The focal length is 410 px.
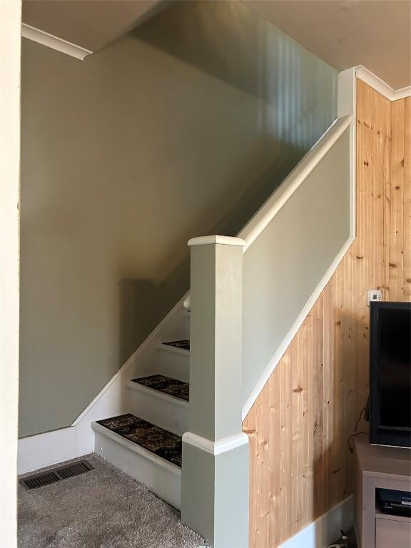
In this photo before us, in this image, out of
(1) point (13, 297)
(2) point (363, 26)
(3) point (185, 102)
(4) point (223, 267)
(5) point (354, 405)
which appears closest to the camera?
(1) point (13, 297)

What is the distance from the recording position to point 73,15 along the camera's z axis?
1.80 m

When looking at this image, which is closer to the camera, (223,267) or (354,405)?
(223,267)

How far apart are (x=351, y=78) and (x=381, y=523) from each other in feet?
6.91

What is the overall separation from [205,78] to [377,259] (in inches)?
66.7

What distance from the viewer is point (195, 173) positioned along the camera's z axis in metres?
2.78

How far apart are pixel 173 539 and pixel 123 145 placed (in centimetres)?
194

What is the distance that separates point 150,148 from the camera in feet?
8.21

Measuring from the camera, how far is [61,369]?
6.86 feet

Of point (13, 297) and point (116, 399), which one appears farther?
point (116, 399)

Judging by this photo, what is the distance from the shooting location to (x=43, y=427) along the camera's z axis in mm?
2023

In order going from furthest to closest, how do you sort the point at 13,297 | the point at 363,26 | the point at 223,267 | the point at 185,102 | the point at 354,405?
1. the point at 185,102
2. the point at 354,405
3. the point at 363,26
4. the point at 223,267
5. the point at 13,297

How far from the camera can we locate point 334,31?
182 centimetres

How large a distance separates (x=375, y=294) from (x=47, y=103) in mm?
2022

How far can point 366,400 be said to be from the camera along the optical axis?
2.28 meters

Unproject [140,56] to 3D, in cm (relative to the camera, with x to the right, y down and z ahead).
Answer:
(-39, -130, 246)

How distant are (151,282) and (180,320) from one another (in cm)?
31

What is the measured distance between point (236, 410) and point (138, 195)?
4.72 feet

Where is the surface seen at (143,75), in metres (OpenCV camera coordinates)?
(-0.37, -1.19, 2.47)

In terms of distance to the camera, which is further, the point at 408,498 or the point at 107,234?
the point at 107,234

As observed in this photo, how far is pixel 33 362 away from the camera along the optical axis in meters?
2.00

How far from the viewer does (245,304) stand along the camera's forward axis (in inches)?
62.8

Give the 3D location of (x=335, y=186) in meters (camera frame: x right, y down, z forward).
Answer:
(0.65, -0.44, 2.06)
